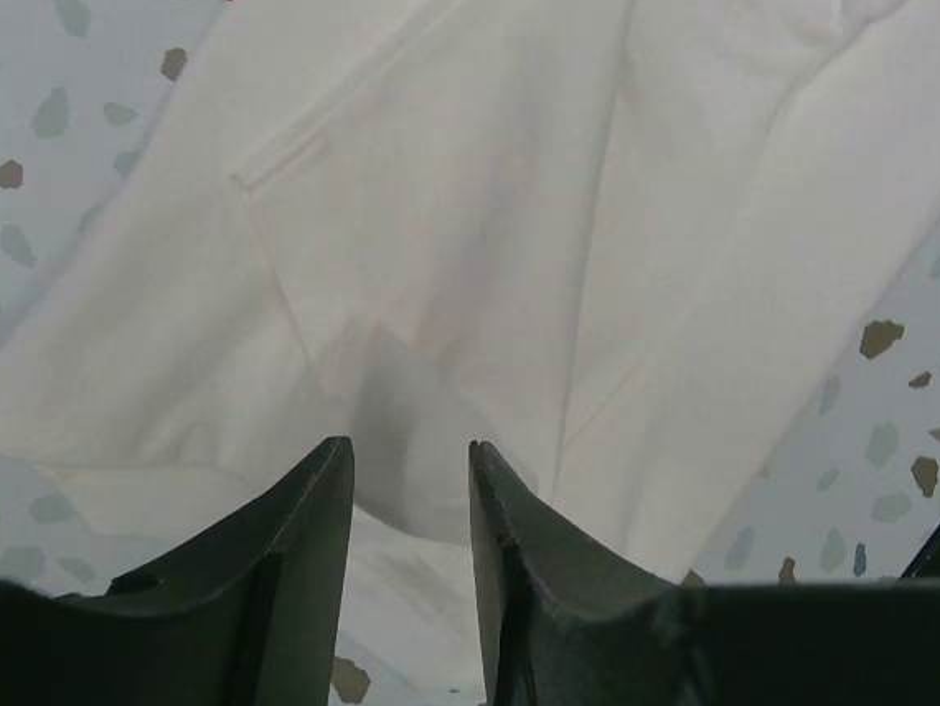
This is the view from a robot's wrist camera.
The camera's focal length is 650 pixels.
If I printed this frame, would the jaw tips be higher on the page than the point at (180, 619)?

Yes.

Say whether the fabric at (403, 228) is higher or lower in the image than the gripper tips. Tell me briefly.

The fabric at (403, 228) is higher in the image.

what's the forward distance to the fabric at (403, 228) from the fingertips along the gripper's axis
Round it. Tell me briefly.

Approx. 0.10 m.

